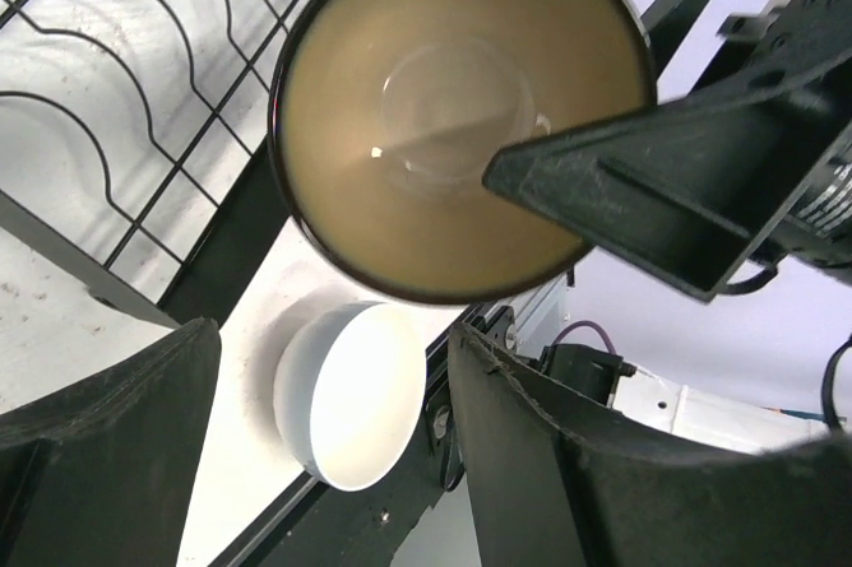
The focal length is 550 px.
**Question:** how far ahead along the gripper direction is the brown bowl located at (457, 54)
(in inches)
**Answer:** Approx. 3.4 in.

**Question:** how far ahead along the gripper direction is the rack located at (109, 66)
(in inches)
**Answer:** Approx. 6.1 in.

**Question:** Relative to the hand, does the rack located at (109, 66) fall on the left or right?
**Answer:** Left, I think.

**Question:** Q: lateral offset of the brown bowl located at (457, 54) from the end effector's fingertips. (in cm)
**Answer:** That's 3.8 cm to the right.

